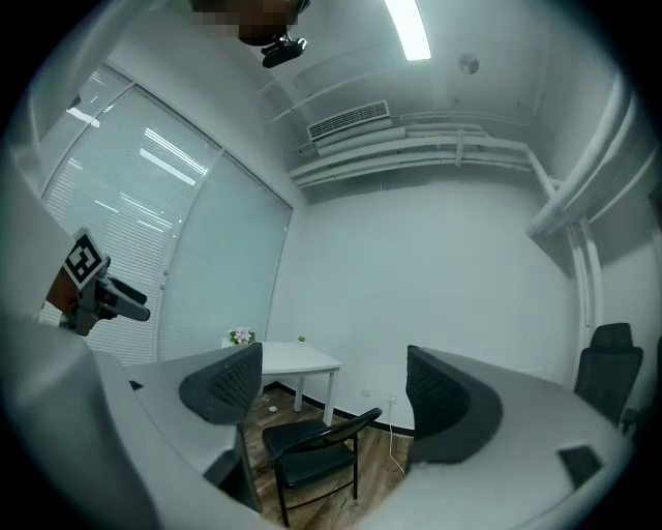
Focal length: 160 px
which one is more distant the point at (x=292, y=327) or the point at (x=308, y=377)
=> The point at (x=292, y=327)
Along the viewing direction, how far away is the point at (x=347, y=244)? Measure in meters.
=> 1.80 meters
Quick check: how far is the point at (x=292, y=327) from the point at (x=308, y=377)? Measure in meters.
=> 0.61 meters
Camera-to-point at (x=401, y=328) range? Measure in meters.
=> 1.30 meters
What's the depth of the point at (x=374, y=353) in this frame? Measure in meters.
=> 1.33 meters
